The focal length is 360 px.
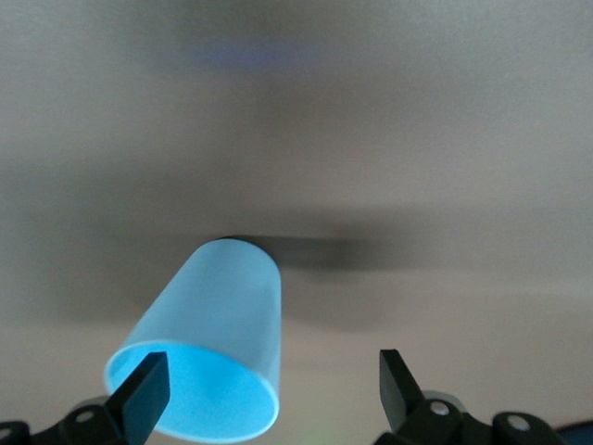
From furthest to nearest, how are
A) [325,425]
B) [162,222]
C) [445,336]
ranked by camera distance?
[325,425], [445,336], [162,222]

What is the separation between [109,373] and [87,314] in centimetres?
13.5

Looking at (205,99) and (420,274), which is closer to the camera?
(205,99)

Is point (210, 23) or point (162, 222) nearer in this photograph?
point (210, 23)

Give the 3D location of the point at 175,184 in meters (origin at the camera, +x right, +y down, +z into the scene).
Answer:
(-0.066, -0.021, 0.193)

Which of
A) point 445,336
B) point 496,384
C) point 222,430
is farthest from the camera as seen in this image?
point 496,384

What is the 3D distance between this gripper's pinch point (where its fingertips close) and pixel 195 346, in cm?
4.0

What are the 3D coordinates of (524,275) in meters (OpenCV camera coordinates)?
(0.130, 0.030, 0.205)

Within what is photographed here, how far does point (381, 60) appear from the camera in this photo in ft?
0.490

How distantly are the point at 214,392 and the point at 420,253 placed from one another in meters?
0.136

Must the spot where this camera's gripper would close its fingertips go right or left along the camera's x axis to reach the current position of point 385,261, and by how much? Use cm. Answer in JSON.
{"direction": "right", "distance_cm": 6.1}

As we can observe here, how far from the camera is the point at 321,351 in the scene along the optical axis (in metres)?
0.261

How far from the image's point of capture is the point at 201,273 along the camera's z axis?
178mm

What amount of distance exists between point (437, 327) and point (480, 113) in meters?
0.141

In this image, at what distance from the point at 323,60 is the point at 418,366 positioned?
218 mm

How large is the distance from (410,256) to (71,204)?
7.82 inches

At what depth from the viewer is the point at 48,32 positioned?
6.13 inches

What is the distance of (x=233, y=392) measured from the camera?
0.617 feet

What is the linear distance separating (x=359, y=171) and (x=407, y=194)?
0.090 ft

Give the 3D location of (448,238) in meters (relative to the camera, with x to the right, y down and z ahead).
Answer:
(0.082, 0.008, 0.195)

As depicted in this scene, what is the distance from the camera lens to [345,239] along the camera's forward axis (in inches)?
7.98

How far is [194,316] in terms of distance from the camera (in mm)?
151

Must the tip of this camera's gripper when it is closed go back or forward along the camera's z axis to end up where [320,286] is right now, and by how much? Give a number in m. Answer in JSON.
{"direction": "forward", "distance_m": 0.060}

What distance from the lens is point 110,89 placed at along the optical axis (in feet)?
0.548

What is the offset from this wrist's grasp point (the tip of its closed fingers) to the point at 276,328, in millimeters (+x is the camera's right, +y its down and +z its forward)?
(0, -8, 14)

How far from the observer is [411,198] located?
184 mm
